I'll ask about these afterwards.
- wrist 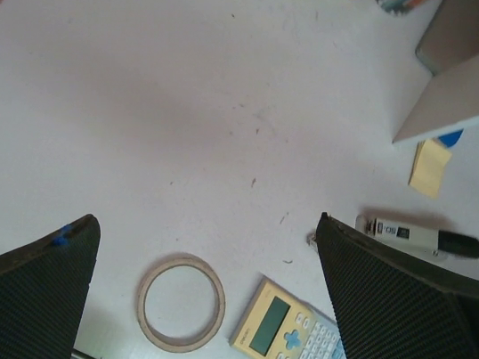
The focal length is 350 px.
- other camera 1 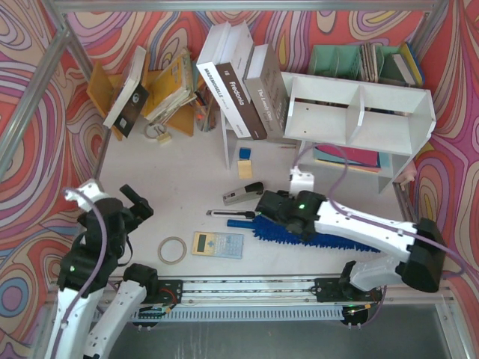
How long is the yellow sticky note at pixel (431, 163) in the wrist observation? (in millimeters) 77 millimetres
